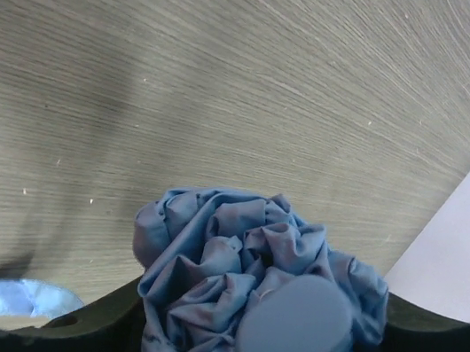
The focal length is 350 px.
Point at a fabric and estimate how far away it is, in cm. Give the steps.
Location: (216, 247)
Endpoints: (144, 306), (386, 306)
Apparent size = 386 - 144 = 242 px
True size ≈ 5.9 cm
Depth = focal length * true size / apparent size = 350 * 5.9 / 242 = 8.5 cm
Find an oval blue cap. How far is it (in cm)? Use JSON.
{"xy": [294, 336], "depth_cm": 7.1}
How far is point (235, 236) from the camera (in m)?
0.10
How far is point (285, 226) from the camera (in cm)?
9.2
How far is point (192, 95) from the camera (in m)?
0.20
